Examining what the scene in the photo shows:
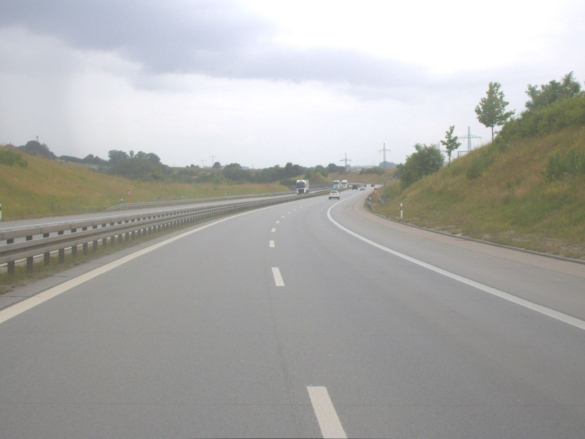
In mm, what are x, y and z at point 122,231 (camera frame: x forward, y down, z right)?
(36392, 341, -4948)

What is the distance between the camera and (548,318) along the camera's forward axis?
16517 mm

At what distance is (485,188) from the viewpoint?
258 ft

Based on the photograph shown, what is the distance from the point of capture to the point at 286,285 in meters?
21.9

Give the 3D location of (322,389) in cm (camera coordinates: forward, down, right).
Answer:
(1002, 135, 24)

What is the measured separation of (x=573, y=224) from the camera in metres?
42.7

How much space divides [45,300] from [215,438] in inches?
426

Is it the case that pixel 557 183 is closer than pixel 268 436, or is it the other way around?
pixel 268 436

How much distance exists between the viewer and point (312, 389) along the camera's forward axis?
10051 millimetres

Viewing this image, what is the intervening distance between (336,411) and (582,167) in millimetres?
48104

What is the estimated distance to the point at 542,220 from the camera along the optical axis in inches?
1893

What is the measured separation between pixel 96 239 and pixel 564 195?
25484mm

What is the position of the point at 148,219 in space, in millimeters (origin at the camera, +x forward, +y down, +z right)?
(43704, 9, -5043)

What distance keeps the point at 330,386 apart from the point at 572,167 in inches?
1882

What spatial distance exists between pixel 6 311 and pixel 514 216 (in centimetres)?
4005

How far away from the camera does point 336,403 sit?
9.48 metres

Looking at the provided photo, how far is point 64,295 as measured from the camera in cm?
1895

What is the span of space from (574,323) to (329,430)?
326 inches

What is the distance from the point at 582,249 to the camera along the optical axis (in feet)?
115
